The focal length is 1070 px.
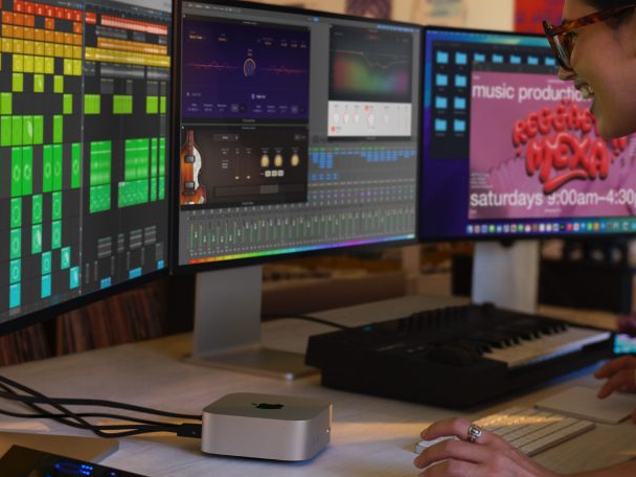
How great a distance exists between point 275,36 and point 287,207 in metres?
0.26

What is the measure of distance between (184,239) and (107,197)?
24cm

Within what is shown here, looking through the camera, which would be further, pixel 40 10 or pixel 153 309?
pixel 153 309

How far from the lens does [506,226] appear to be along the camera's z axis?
1951mm

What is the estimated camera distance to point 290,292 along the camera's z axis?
7.26ft

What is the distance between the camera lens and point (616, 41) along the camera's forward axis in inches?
44.7

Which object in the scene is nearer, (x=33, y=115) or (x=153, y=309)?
(x=33, y=115)

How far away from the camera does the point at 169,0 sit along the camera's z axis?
148 centimetres

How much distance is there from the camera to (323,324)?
2010 mm

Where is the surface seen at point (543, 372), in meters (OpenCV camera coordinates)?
(0.33, 0.20, 1.56)

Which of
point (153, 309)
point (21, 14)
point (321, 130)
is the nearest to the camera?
point (21, 14)

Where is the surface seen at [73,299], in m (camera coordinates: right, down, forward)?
(-0.28, 0.07, 1.25)

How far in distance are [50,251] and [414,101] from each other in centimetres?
84

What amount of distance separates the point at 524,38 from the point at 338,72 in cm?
41

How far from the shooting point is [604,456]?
1.26 metres

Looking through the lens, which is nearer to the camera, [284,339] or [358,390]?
[358,390]

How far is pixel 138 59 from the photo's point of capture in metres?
1.39

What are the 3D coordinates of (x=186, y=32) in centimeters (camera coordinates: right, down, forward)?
(-18, -29, 152)

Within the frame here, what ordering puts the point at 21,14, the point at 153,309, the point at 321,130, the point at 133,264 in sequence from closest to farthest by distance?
1. the point at 21,14
2. the point at 133,264
3. the point at 321,130
4. the point at 153,309

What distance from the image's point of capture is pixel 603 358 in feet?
5.70

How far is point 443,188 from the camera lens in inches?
74.7

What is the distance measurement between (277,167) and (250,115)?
95 millimetres

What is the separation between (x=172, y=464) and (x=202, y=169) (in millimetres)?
512
